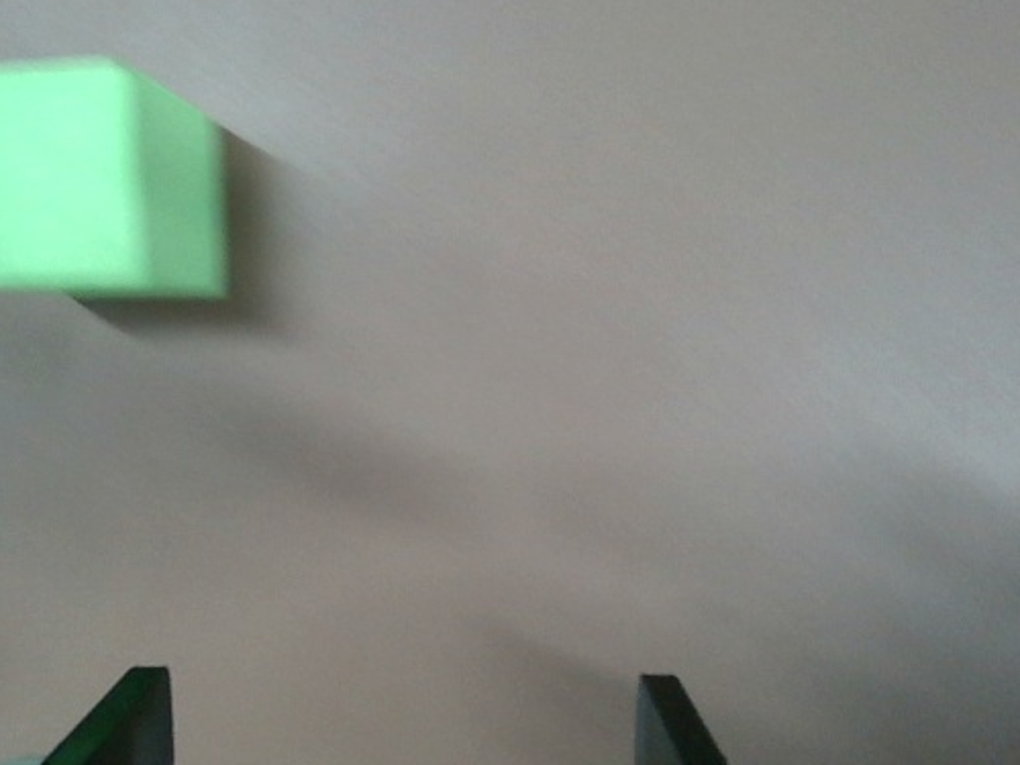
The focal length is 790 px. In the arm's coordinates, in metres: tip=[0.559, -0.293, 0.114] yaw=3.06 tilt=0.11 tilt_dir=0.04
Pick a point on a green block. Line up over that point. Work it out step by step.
Green block: pixel (72, 178)
Where the gripper would land: (461, 555)
Offset right in the image: about -0.100 m
Offset up in the image: about 0.122 m
Image right, in the arm's axes = (cos(yaw), sin(yaw)) = (cos(3.06), sin(3.06)) = (-0.997, 0.082)
Image up, in the arm's axes = (-sin(yaw), cos(yaw)) = (-0.082, -0.997)
Move = offset right * image right + offset up * image up = -0.100 * (-0.997, 0.082) + 0.122 * (-0.082, -0.997) = (0.090, -0.130) m
Goal = tip + move = (0.559, -0.293) + (0.090, -0.130) = (0.649, -0.423) m
Length of the move = sqrt(0.090^2 + (-0.130)^2) = 0.158 m
Lined up before the move (within 0.02 m)? 0.158 >= 0.02, so no
